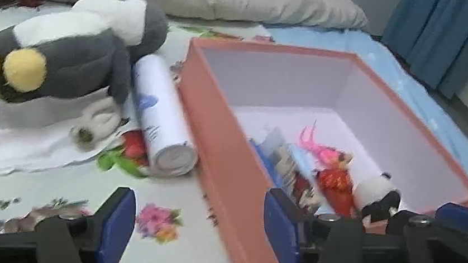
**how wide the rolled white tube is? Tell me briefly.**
Something like 6.3 cm.

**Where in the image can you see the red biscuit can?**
I can't see the red biscuit can here.

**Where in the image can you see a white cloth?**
(x=29, y=141)

